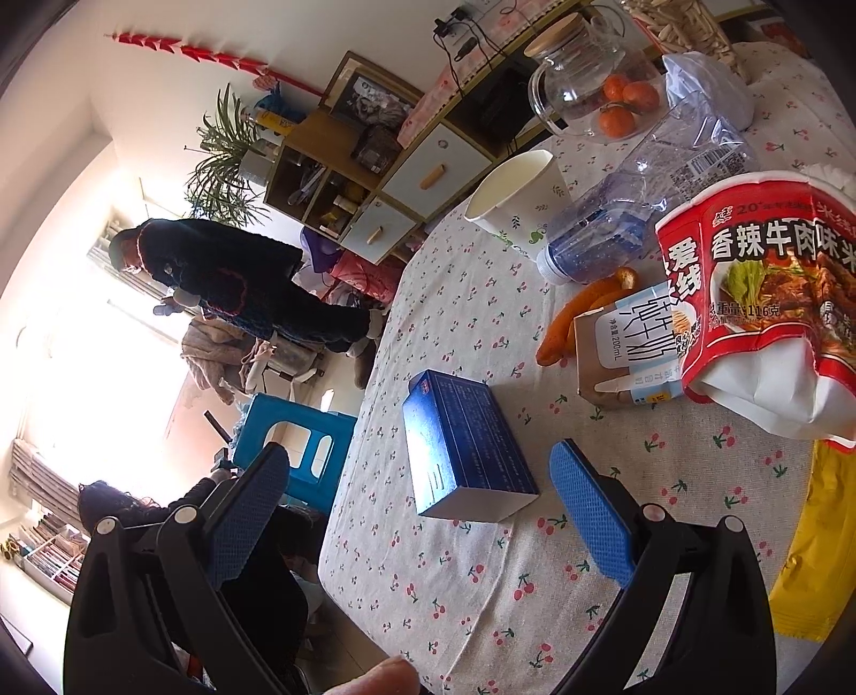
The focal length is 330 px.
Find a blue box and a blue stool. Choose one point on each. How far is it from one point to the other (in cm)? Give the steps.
Blue box: pixel (468, 466), depth ~ 17.4 cm
Blue stool: pixel (268, 411), depth ~ 102.7 cm
Offset in the image plane ~ 56.3 cm
Depth offset = 102.7 - 17.4 = 85.3 cm
Straight-line distance = sqrt(offset in the image plane**2 + depth offset**2) = sqrt(56.3**2 + 85.3**2) = 102.2 cm
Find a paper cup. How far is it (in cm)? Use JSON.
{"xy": [515, 203], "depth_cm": 20.9}
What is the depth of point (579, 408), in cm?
18.4
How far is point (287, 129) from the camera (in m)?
0.95
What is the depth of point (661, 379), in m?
0.13
